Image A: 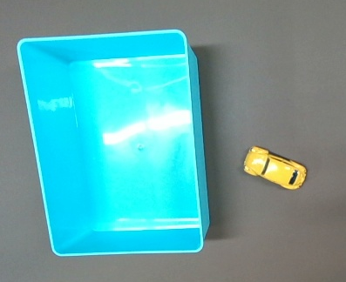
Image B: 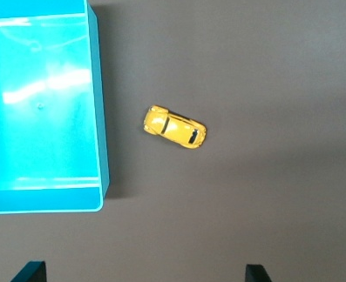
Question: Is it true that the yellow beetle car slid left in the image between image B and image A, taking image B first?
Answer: No

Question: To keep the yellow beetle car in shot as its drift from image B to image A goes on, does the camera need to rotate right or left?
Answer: Right

